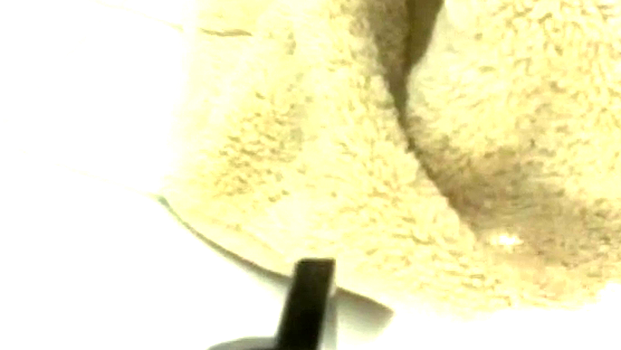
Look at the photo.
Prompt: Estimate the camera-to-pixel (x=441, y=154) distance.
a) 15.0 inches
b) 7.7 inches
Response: b

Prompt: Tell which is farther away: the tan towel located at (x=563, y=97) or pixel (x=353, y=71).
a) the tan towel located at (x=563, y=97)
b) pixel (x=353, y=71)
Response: b

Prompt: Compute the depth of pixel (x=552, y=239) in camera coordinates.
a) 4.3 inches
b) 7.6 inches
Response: b

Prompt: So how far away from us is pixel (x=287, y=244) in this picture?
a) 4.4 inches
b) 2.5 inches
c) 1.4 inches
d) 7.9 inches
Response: d

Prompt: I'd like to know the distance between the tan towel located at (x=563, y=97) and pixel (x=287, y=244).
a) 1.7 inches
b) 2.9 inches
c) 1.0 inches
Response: b

